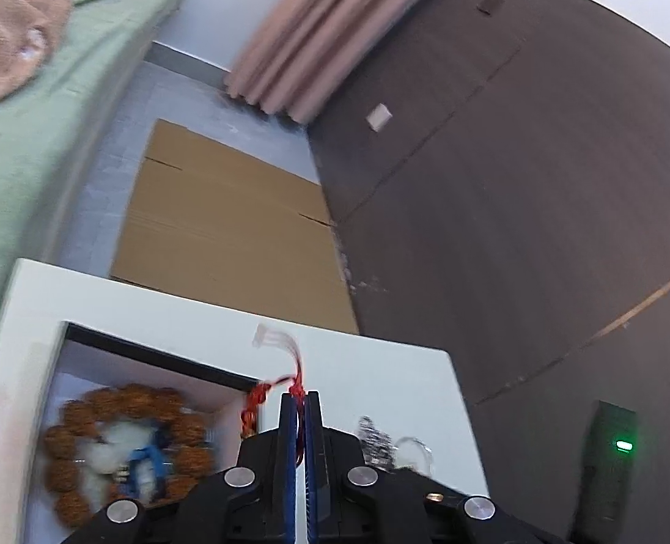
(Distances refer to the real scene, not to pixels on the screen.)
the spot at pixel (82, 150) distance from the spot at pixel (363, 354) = 537 millimetres
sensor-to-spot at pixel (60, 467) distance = 122 millimetres
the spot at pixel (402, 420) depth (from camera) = 330 millimetres
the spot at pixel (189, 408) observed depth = 189 millimetres
